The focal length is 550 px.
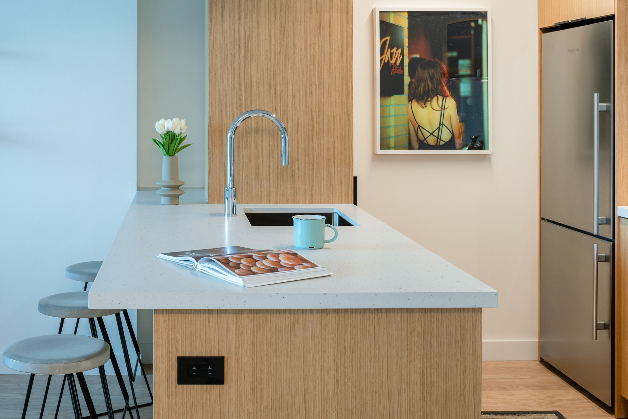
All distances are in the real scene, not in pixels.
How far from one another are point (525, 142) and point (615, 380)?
1.31 meters

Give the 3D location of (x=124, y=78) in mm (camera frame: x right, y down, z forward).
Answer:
(-989, -681, 2891)

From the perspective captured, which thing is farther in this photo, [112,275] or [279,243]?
[279,243]

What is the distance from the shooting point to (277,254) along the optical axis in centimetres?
126

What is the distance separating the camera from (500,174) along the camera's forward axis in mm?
3119

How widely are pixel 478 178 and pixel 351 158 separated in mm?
956

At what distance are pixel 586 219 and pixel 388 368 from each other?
1983mm

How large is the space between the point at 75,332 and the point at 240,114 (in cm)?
123

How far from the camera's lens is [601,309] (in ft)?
8.44

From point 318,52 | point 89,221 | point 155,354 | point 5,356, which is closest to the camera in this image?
point 155,354

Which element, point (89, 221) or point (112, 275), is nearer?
point (112, 275)

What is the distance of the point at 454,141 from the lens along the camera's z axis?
3.05 meters

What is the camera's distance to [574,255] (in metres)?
2.77

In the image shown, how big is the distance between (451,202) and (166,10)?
1.89m

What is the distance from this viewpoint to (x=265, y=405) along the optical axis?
1.07 meters

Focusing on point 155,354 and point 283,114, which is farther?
point 283,114

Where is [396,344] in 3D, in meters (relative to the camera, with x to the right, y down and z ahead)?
(0.16, 0.26, 1.08)

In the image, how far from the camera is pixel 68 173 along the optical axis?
2888 millimetres

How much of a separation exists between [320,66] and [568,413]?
1959 millimetres

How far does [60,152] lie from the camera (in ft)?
9.43

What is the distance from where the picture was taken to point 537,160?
311cm

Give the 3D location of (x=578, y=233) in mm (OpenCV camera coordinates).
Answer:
(1317, 120, 2735)

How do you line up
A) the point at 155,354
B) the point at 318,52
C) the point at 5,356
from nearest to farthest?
the point at 155,354
the point at 5,356
the point at 318,52
